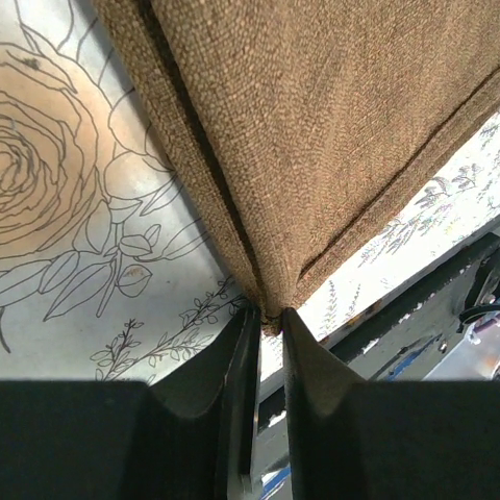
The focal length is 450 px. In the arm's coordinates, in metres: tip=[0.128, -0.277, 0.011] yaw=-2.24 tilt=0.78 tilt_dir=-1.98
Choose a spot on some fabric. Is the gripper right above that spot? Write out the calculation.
Fabric: at (318, 99)
Spot straight below the gripper: (266, 311)
Error right in the image: about 0.017 m
Error up in the image: about 0.067 m
Image right, in the arm's axes = (cos(yaw), sin(yaw)) = (cos(-2.24), sin(-2.24)) = (-0.620, -0.784)
Image up, in the arm's axes = (-sin(yaw), cos(yaw)) = (0.784, -0.620)
Move = error right * image right + error up * image up = 0.017 * (-0.620, -0.784) + 0.067 * (0.784, -0.620) = (0.042, -0.055) m
New position = tip + move = (0.128, -0.277) + (0.042, -0.055) = (0.170, -0.332) m
Distance to move = sqrt(0.042^2 + (-0.055)^2) = 0.069 m
Lined up (within 0.02 m)? 0.069 >= 0.02, so no
